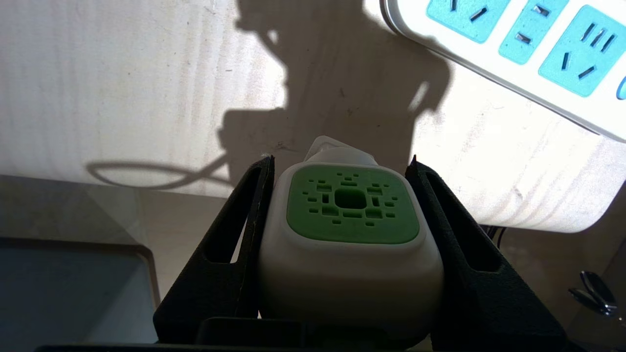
Looking at the point at (466, 29) and the point at (461, 183), the one further back is the point at (461, 183).
Of the point at (592, 126) and the point at (474, 286), the one nearer the lens is the point at (474, 286).
The camera sees the point at (497, 64) at a depth of 0.16 m.
In camera coordinates, the point at (81, 26) has a depth of 0.18 m.
